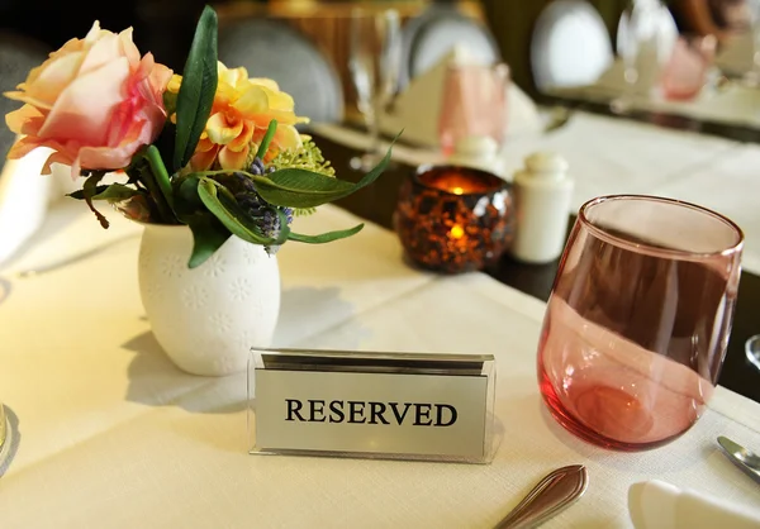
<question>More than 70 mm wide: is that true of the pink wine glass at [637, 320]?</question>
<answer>Yes</answer>
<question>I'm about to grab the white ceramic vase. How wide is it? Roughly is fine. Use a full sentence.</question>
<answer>The width of the white ceramic vase is 78 mm.</answer>
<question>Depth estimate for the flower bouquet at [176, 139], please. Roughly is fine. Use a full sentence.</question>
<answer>The range from the camera to the flower bouquet at [176, 139] is 544 mm.</answer>
